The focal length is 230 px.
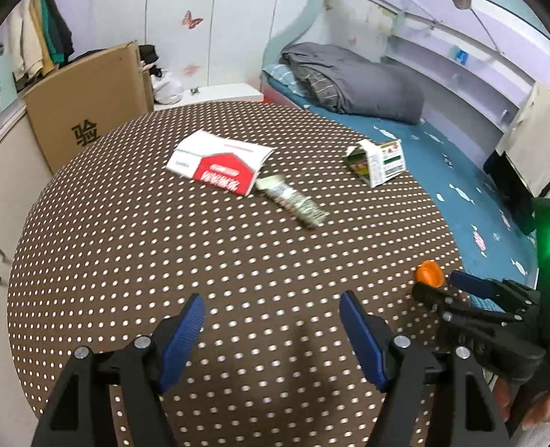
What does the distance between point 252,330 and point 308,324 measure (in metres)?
0.041

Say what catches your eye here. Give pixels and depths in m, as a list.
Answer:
- crumpled wrapper (291, 200): 0.219 m
- green-and-white box (379, 161): 0.259 m
- red-and-white carton (219, 163): 0.229 m

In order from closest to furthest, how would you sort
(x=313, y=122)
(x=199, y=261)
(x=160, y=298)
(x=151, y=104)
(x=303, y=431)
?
(x=303, y=431) → (x=160, y=298) → (x=199, y=261) → (x=313, y=122) → (x=151, y=104)

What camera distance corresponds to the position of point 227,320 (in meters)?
0.150

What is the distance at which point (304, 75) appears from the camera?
3.577 ft

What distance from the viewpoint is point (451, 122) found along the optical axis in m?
1.259

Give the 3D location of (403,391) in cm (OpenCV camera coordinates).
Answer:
(3.9, 4.9, 4.6)

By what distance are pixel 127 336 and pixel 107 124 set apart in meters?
0.820

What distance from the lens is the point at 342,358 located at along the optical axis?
14.0 centimetres

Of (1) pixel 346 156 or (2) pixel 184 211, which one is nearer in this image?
(2) pixel 184 211

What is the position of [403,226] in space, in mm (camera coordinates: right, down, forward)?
(146, 1, 233)

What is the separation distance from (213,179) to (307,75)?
3.829 ft

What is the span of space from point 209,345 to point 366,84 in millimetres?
1349

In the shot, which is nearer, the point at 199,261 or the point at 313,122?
the point at 199,261

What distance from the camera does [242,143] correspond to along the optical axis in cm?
24.9

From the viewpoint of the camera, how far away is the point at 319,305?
0.543 ft

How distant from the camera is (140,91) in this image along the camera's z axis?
2.213ft

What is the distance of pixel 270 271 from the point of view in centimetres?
18.1
